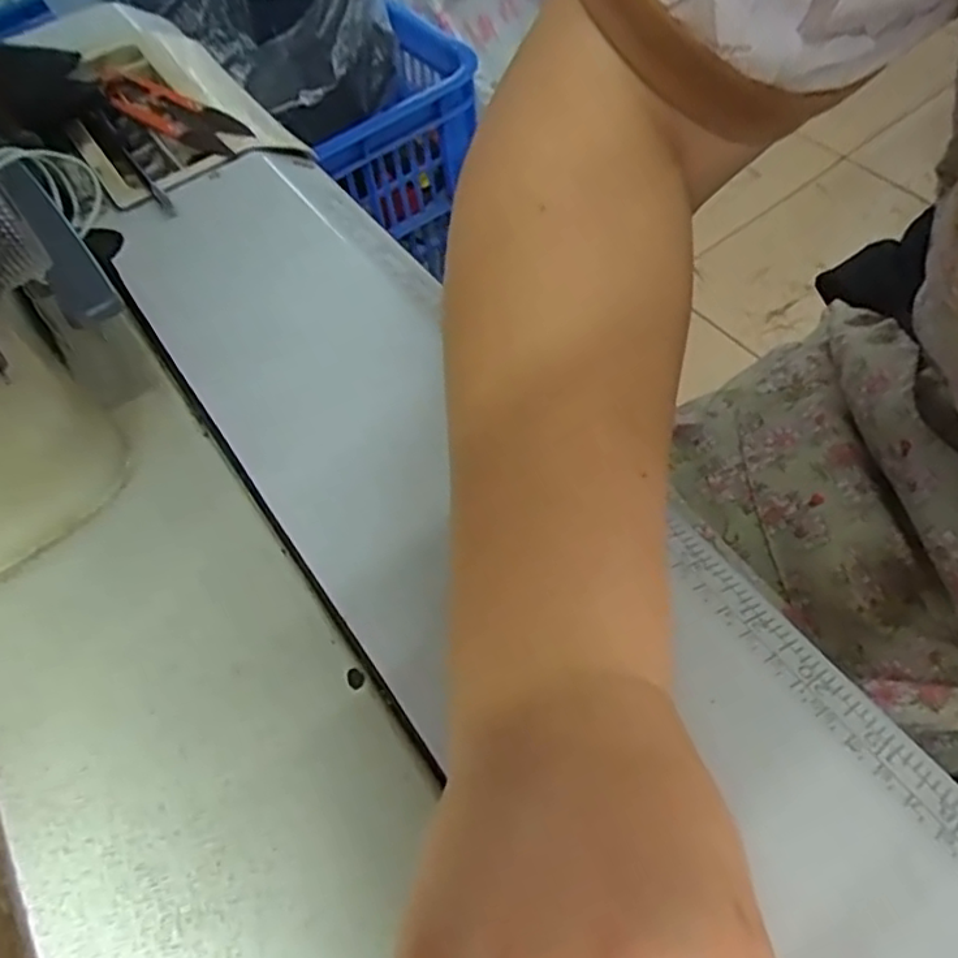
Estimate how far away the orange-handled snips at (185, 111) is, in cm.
41.5
